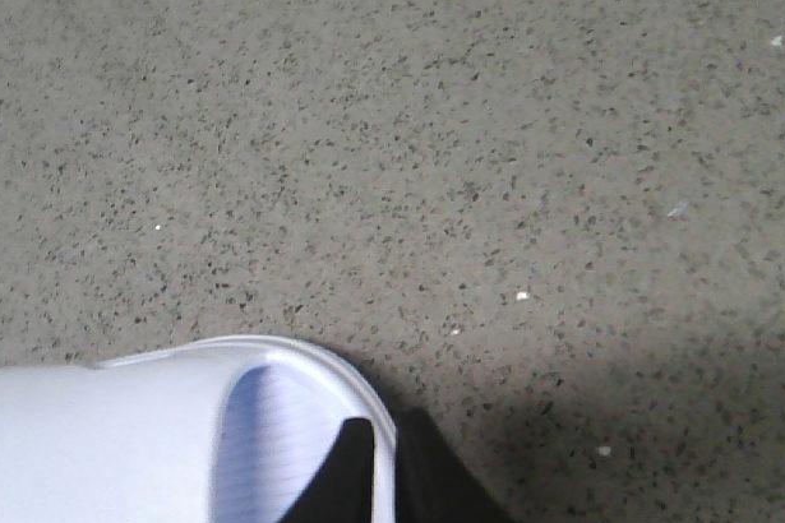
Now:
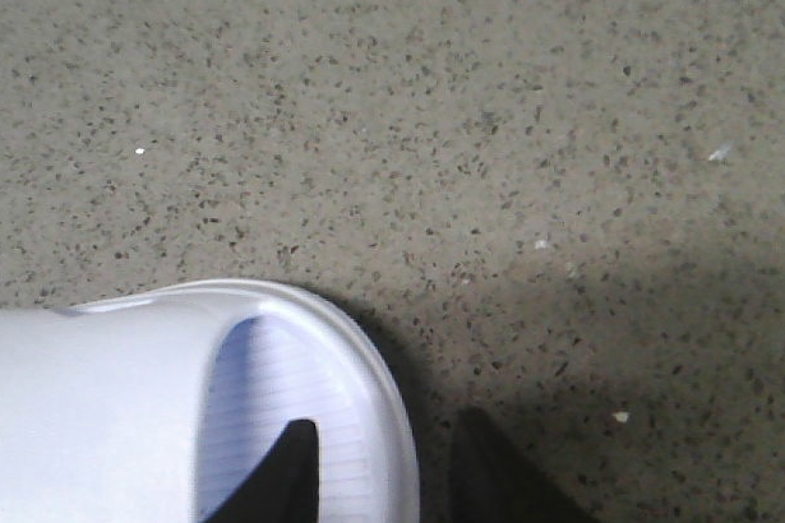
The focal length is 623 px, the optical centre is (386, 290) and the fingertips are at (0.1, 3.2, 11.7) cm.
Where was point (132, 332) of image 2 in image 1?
[151, 381]
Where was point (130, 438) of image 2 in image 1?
[150, 480]
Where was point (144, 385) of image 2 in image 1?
[162, 429]
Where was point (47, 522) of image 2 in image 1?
out of view
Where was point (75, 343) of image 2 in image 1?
[100, 394]
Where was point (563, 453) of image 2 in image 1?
[553, 486]
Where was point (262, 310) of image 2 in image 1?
[270, 360]
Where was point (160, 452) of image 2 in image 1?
[176, 492]
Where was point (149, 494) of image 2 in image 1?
out of view
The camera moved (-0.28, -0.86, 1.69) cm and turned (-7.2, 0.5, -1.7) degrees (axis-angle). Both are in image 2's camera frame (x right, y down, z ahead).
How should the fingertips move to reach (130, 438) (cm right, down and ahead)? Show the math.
In image 1: (150, 480)
Lens distortion: small
With the camera's turn undone = (150, 480) rotated by (7.2, -0.5, 1.7) degrees = (146, 391)
Shift in y = 391 - 438 = -47 px
Pixels from centre = 391 - 290 = 101 px
Depth = (focal length · move down - pixels from centre · move ahead) / shift = (623 · (-0.86) - 101 · 1.69) / (-47) = (-535.78 - 170.69) / (-47) = -706.47 / (-47) = 15.0 cm
Right of the camera = (x - centre x) · depth / focal length = (130 - 386) · 15.0 / 623 = -6.2 cm
Down from the camera = (y - centre y) · depth / focal length = (438 - 290) · 15.0 / 623 = 3.6 cm
Offset = (right, down, depth) - fingertips = (-6.2, 3.6, 15.0) - (0.1, 3.2, 11.7) = (-6.3, 0.4, 3.3) cm
Would the fingertips close on that exact spot? no
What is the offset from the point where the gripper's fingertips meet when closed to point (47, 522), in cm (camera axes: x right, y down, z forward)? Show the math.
In image 1: out of view, so can't triangulate
Depth ≈ 14.7 cm
Right of the camera = (x - centre x) · depth / focal length = (47 - 386) · 14.7 / 623 = -8.0 cm
Down from the camera = (y - centre y) · depth / focal length = (522 - 290) · 14.7 / 623 = 5.5 cm
Offset = (right, down, depth) - fingertips = (-8.0, 5.5, 14.7) - (0.1, 3.2, 11.7) = (-8.1, 2.3, 3.0) cm
Would the fingertips close on that exact spot? no
